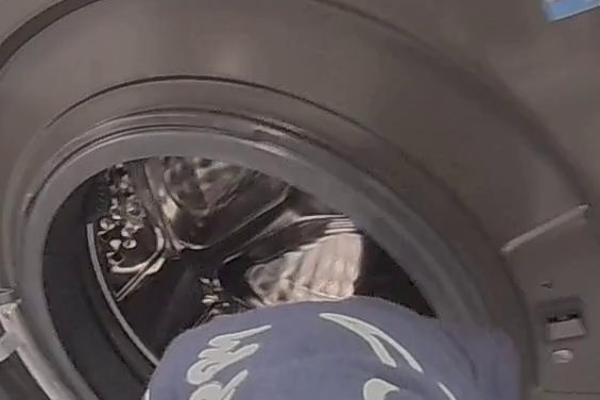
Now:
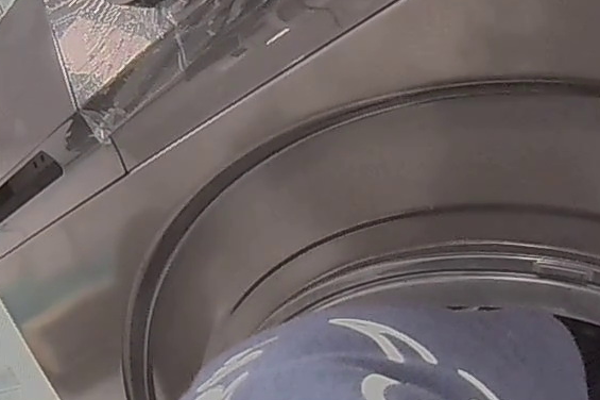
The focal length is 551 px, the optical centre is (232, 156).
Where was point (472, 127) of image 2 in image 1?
[169, 12]
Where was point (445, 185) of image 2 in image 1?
[156, 59]
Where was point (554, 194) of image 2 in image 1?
[234, 69]
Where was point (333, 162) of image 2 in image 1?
[79, 39]
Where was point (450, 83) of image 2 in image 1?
out of view
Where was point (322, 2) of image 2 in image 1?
out of view
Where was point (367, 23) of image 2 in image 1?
out of view
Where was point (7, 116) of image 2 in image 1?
out of view
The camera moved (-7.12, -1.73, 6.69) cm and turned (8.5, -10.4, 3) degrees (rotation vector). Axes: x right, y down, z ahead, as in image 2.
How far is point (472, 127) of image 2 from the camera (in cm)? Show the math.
In image 1: (169, 12)
Lens distortion: too large to triangulate
Depth ≈ 18.8 cm
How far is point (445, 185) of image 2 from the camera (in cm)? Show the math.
In image 1: (156, 59)
Lens distortion: too large to triangulate
Depth ≈ 20.3 cm
